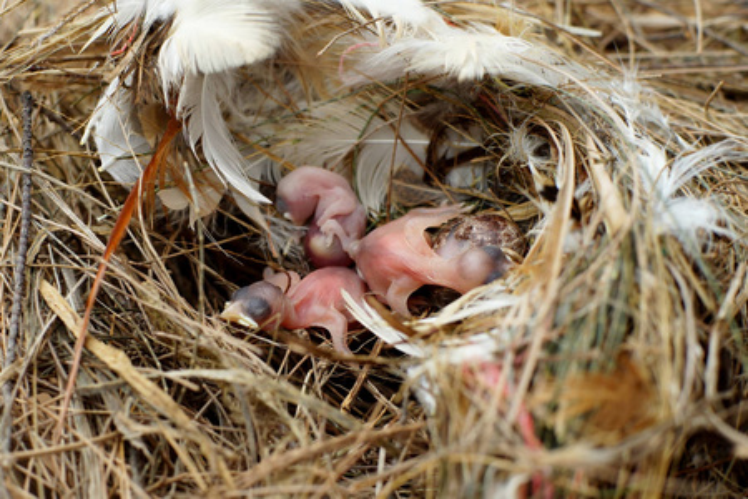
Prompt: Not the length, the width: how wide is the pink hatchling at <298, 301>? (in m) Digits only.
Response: 0.013

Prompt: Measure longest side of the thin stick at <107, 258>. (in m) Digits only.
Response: 0.075

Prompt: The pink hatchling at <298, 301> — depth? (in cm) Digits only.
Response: 23.9

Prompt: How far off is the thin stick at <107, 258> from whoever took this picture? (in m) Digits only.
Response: 0.219

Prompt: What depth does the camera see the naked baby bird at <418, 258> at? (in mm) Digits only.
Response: 233

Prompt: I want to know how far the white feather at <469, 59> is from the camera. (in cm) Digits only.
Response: 22.4

